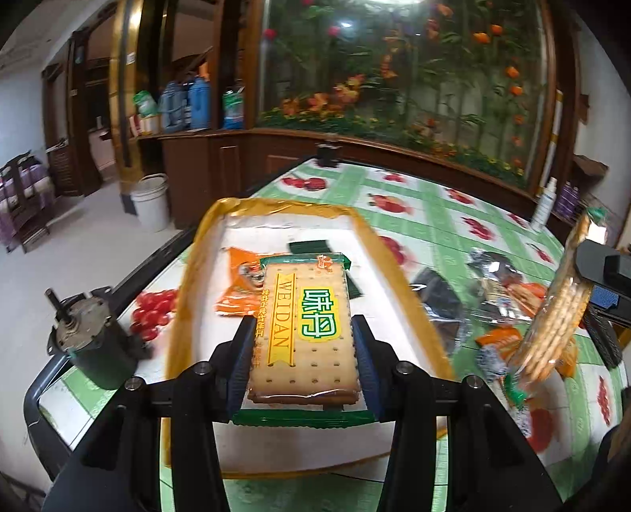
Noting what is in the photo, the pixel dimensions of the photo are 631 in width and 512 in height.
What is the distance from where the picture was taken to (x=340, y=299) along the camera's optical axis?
0.124 metres

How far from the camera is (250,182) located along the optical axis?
4.839 feet

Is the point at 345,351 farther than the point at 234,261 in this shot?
No

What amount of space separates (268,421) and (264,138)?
1446 mm

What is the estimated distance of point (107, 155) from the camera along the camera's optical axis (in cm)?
243.6

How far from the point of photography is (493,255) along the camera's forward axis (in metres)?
0.295

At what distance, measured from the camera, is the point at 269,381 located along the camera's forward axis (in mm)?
90

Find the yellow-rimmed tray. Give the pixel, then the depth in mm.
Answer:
(184, 298), 160 mm

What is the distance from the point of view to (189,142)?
123.1 centimetres

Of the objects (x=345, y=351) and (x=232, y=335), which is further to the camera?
(x=232, y=335)

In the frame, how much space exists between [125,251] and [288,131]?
4.510 ft

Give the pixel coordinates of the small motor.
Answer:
(87,335)

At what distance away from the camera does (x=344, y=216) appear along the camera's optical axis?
33.2 cm

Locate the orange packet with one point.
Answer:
(239, 284)

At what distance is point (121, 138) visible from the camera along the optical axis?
1.382m

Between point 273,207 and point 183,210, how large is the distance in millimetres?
1515

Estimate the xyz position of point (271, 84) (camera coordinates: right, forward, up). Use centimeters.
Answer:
(-24.7, 117.8, 101.9)

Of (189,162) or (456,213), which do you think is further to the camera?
(189,162)

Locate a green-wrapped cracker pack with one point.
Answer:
(304,335)

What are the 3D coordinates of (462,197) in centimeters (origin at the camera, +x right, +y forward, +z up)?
(40.5, 57.3, 16.0)

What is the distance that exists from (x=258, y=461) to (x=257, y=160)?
1.481 meters
